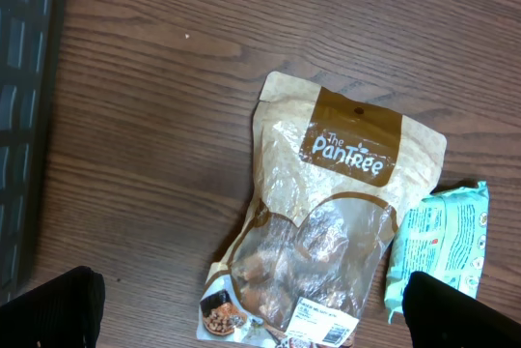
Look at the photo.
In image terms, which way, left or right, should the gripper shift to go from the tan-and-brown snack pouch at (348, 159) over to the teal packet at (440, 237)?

right

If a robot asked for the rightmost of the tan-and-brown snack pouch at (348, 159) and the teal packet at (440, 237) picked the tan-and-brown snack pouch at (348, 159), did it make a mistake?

yes

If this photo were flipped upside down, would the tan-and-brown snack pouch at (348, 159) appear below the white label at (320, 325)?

yes

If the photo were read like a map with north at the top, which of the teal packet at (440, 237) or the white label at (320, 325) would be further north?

the teal packet

